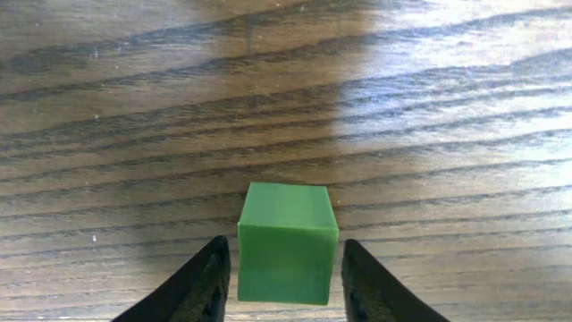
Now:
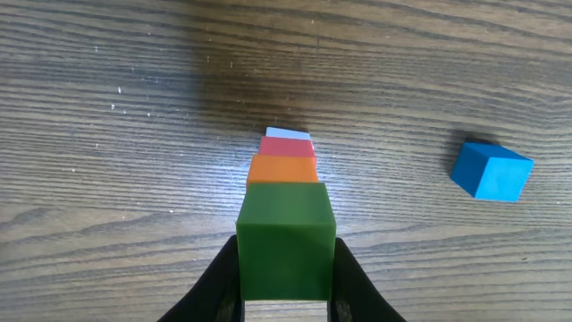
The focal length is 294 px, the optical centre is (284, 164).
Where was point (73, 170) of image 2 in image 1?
out of view
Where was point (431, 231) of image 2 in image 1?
out of view
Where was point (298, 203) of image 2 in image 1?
moved
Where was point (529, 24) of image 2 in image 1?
out of view
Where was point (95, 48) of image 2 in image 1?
out of view
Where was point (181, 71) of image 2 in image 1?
out of view
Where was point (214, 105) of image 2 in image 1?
out of view
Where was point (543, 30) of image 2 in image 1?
out of view
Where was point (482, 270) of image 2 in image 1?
out of view
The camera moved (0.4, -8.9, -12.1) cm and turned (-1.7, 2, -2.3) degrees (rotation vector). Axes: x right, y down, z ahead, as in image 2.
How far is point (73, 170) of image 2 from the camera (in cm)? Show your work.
Same point in image 1: out of view, so can't triangulate
Estimated depth ≈ 18.4 cm
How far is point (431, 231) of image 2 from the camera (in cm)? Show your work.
Same point in image 1: out of view, so can't triangulate
Estimated depth ≈ 20.5 cm
